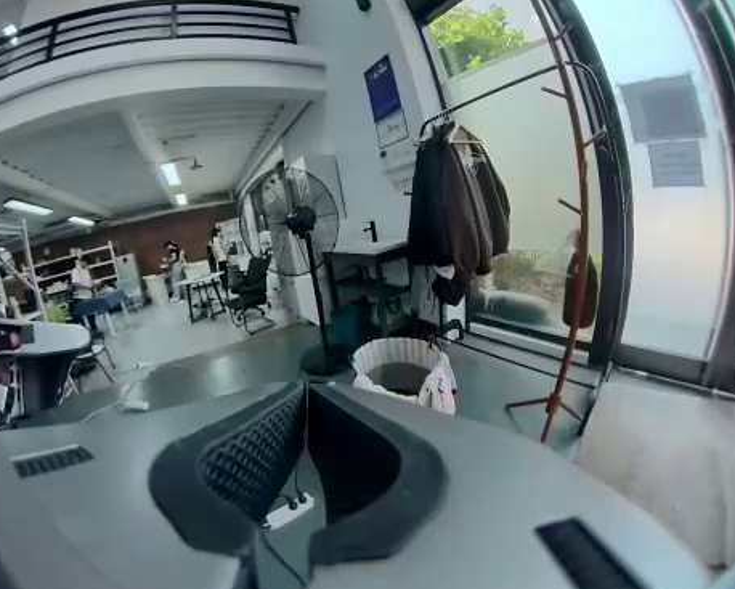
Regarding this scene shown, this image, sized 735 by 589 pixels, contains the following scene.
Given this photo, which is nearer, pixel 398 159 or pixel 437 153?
pixel 437 153

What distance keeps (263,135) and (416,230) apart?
336.1cm

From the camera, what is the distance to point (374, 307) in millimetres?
1870

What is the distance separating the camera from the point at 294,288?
9.140ft

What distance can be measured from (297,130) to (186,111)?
1.41 m

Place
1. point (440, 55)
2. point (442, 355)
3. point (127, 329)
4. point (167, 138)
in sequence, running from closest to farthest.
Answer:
point (442, 355) → point (440, 55) → point (167, 138) → point (127, 329)

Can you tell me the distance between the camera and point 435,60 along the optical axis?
1349 mm

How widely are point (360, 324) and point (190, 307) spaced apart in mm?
3276

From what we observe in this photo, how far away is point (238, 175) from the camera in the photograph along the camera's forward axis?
4460mm

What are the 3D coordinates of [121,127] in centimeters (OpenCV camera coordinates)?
(-271.4, -188.0, 144.5)

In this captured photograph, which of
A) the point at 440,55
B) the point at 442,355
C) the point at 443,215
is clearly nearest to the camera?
the point at 442,355

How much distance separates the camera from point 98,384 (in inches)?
64.07

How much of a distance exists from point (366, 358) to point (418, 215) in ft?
2.59

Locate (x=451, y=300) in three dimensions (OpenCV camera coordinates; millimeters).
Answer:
(542, 46, 1588)

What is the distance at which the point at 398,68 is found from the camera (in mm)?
1311

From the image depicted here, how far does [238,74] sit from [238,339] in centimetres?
295.4

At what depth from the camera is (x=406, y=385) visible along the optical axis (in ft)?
4.12

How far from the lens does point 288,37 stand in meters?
1.71

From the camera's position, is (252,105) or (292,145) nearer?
(252,105)

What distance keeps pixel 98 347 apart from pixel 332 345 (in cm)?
267.0

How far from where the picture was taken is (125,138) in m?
1.67

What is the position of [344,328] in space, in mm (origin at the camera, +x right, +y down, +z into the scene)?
(-176, 265, 1899)

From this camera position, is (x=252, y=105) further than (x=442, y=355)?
Yes
